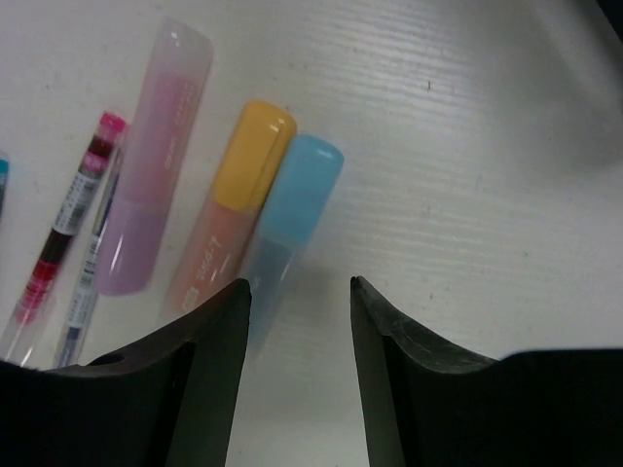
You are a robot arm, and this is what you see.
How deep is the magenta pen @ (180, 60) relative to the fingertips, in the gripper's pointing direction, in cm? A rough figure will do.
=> About 8 cm
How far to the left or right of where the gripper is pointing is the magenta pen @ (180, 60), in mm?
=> Left: 50 mm
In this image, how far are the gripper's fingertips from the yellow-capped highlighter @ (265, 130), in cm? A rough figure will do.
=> About 6 cm
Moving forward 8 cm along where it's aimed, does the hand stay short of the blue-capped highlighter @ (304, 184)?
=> No
